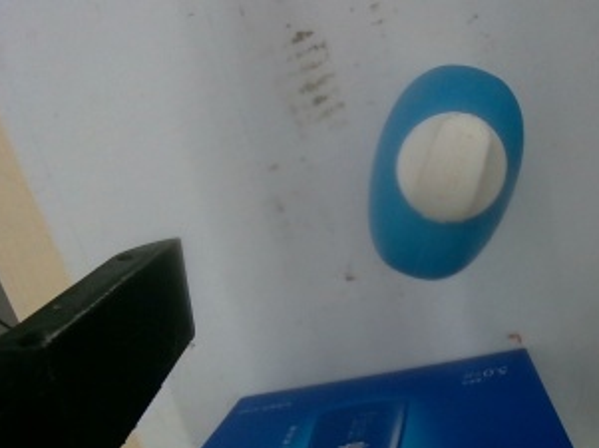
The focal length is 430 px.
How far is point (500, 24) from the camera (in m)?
0.285
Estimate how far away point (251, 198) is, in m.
0.337
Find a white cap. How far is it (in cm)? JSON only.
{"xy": [452, 156], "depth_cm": 12.6}
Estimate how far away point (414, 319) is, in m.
0.339
